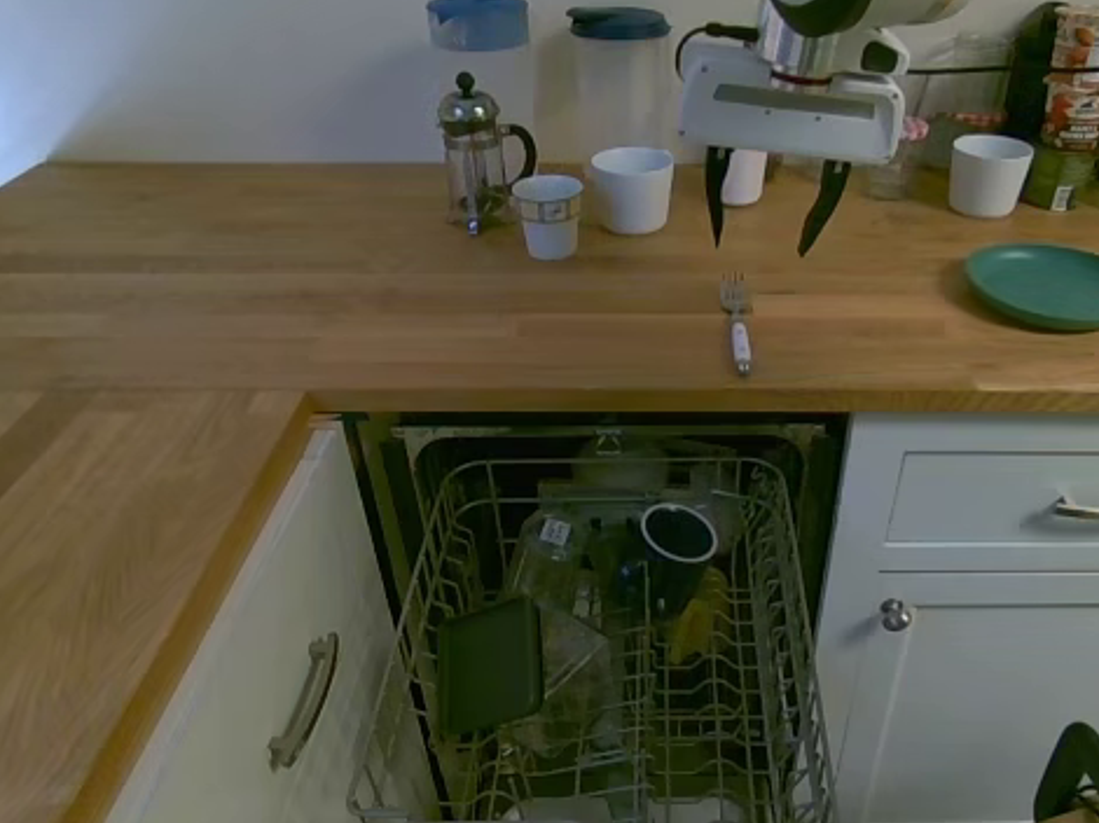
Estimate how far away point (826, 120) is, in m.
0.805
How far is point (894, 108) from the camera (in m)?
0.794
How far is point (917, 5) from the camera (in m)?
0.653
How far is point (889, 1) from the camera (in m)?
0.631
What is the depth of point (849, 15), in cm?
62.2
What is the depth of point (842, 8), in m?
0.612
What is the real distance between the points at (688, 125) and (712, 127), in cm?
2.1
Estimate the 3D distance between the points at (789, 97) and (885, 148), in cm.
9.9
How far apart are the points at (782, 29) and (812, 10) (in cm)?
13.2
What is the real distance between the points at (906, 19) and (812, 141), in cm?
15.8
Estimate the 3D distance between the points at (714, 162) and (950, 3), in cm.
23.6
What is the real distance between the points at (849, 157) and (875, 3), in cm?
20.6
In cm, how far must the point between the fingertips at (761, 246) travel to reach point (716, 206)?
6.5
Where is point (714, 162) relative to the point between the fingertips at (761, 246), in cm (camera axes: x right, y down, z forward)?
-5.0, -6.0, -6.3
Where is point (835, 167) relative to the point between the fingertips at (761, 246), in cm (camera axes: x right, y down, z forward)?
6.0, -5.7, -6.0
